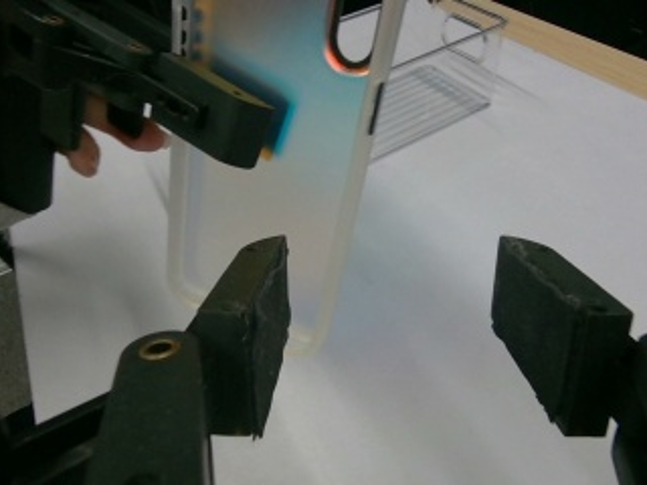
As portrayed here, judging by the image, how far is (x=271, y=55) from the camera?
0.153 m

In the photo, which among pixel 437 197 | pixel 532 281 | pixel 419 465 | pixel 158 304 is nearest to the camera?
pixel 532 281

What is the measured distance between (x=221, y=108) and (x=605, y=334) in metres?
0.119

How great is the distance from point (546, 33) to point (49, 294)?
0.548m

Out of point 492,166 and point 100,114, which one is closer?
point 100,114

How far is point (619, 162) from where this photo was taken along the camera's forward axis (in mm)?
310

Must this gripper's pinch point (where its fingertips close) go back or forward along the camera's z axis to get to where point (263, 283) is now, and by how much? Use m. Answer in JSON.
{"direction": "back", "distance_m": 0.032}

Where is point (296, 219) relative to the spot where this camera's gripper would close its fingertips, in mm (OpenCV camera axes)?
(-28, -16, 65)

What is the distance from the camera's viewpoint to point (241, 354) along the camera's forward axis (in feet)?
0.231

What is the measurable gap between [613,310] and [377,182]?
274mm

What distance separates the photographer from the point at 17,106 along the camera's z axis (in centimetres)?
19.2

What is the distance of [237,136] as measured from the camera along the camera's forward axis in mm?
141

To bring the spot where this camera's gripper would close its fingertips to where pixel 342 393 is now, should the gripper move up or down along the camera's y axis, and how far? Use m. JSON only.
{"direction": "down", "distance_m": 0.073}

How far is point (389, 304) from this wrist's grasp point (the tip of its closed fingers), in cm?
15.6

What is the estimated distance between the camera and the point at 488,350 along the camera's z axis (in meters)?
0.234

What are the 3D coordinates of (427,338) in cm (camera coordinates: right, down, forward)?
(5.9, 5.4, 24.5)

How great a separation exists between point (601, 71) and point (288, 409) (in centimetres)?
43.7

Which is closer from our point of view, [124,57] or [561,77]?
[124,57]

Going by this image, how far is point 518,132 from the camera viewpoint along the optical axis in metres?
0.349

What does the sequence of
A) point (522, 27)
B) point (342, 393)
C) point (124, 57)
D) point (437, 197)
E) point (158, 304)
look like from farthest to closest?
point (522, 27)
point (437, 197)
point (158, 304)
point (342, 393)
point (124, 57)

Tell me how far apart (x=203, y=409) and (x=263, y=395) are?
0.021 metres

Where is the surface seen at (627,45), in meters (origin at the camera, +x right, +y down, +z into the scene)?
(1.022, -0.664, 1.394)

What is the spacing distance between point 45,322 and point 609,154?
1.350 feet

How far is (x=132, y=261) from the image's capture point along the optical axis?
315mm

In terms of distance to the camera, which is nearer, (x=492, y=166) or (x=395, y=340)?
(x=395, y=340)

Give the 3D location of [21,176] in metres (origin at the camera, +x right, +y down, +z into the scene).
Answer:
(-0.138, -0.030, 0.211)

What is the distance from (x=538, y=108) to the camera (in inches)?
14.42
